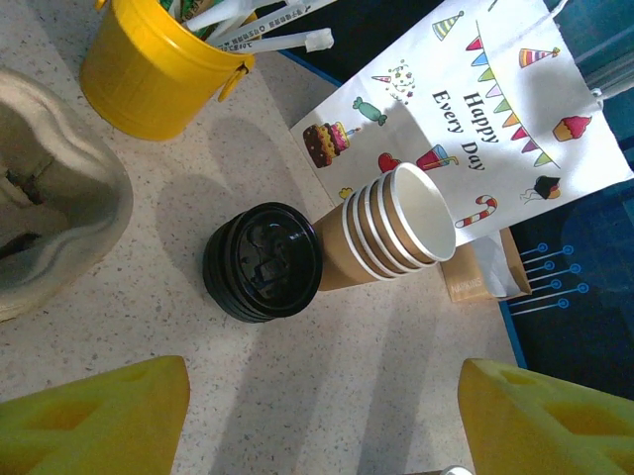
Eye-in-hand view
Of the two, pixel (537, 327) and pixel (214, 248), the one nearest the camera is pixel (214, 248).
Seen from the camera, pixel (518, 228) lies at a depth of 78.1 cm.
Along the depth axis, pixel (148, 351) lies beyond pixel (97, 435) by 20.5 cm.
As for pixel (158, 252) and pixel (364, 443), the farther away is pixel (364, 443).
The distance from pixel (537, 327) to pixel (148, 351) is 71.6 cm.
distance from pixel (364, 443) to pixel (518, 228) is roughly 59.2 cm
